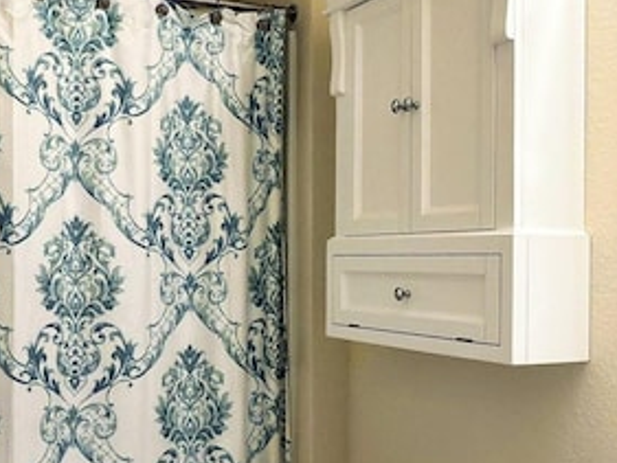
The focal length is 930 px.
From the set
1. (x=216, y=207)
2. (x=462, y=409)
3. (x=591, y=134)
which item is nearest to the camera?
(x=591, y=134)

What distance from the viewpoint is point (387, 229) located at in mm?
1781

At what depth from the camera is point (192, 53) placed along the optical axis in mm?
2187

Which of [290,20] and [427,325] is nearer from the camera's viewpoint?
[427,325]

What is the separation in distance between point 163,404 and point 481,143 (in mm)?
982

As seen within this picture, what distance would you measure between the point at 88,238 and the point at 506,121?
0.98 m

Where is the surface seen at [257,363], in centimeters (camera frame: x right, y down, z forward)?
(-12, 32, 221)

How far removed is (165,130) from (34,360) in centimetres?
59

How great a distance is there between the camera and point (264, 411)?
7.26 ft

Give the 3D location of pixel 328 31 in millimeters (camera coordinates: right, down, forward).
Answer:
(50, -474, 2312)

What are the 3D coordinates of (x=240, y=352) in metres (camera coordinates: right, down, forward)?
(-0.16, 0.29, 2.19)

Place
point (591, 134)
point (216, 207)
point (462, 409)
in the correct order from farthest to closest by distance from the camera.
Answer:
point (216, 207)
point (462, 409)
point (591, 134)

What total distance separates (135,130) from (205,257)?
320 mm

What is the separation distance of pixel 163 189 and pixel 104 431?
553 mm

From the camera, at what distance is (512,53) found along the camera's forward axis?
1.50 m

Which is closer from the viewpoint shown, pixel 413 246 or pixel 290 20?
pixel 413 246

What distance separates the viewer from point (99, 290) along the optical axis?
205 centimetres

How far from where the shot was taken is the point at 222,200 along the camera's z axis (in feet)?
7.22

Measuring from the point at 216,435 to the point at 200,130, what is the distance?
0.70 m

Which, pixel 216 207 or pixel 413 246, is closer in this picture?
pixel 413 246

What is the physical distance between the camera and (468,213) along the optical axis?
1.56 metres

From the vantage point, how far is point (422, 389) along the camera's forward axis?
1.98 meters

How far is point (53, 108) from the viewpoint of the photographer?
6.72 ft
